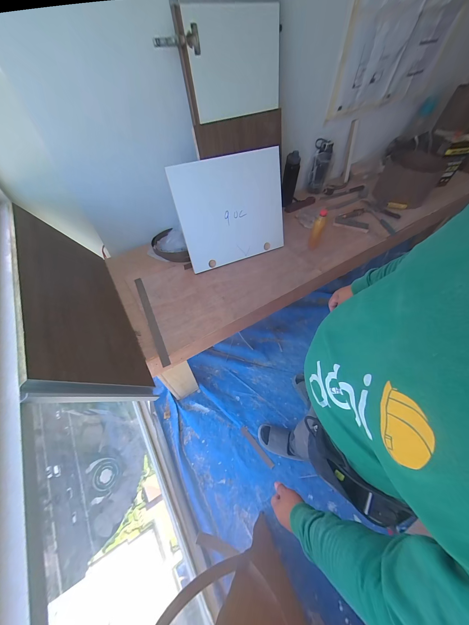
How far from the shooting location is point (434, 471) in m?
0.149

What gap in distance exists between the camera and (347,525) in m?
0.356

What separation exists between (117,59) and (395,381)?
121.2cm

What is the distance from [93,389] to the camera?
0.510 metres

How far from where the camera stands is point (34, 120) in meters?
0.950

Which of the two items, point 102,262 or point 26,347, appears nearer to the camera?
point 26,347

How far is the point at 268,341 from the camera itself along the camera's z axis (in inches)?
59.26

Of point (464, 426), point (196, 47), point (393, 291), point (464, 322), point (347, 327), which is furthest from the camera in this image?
point (196, 47)

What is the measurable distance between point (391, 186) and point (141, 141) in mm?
1344

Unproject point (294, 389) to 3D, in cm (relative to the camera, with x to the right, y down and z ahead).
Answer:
(36.6, 47.1, 131.3)

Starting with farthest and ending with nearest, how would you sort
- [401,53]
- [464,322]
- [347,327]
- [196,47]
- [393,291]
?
[401,53] → [196,47] → [347,327] → [393,291] → [464,322]

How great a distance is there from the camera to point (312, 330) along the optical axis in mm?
1545

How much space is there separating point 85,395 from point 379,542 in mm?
561

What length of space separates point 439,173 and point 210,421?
1865 millimetres

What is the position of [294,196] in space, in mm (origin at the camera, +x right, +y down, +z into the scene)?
(346, -658, 1279)

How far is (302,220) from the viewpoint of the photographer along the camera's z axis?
46.51 inches

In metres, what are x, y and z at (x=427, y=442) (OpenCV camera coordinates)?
(0.139, 0.094, 0.156)

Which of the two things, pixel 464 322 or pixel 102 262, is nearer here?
pixel 464 322

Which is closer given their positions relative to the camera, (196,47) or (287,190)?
(196,47)

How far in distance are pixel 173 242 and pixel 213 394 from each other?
2.848 ft

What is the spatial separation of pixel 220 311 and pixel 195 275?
22.2 cm

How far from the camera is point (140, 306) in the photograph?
0.864 metres

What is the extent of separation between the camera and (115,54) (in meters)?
0.763
